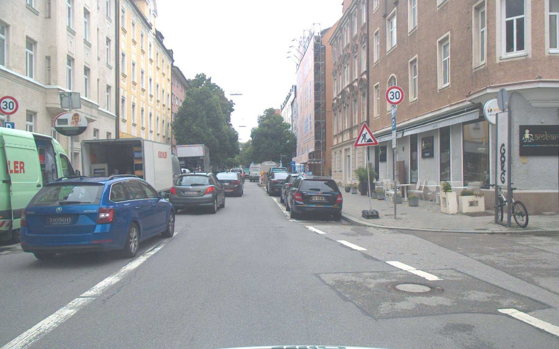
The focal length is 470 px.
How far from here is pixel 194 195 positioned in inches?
661

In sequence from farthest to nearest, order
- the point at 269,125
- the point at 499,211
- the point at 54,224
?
the point at 269,125 > the point at 499,211 > the point at 54,224

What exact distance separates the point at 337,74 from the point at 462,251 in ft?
122

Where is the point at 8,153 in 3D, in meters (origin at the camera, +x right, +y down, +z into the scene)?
(-6.14, -0.37, 10.45)

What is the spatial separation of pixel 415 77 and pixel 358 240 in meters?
15.4

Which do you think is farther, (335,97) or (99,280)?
(335,97)

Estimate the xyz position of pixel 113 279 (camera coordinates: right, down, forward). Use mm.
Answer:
(-2428, 1473, 6702)

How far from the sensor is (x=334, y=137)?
4607 cm

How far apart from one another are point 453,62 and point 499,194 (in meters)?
7.78

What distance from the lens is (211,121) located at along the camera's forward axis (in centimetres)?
6373

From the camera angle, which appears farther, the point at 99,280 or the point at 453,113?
the point at 453,113

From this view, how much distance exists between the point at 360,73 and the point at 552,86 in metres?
21.9

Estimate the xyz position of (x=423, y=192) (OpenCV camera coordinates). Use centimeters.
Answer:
(652, 92, 2199)

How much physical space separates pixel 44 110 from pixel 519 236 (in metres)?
24.1

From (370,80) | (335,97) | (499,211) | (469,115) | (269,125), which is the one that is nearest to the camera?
(499,211)

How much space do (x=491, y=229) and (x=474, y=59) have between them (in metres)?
6.83

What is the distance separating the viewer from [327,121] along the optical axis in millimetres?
51044

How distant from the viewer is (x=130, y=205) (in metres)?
8.50

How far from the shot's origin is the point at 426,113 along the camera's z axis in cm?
2160

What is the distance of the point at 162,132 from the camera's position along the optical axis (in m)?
58.3

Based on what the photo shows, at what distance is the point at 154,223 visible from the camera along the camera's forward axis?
9694 mm

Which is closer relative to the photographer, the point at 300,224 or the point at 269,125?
the point at 300,224

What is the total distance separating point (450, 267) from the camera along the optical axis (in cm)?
751
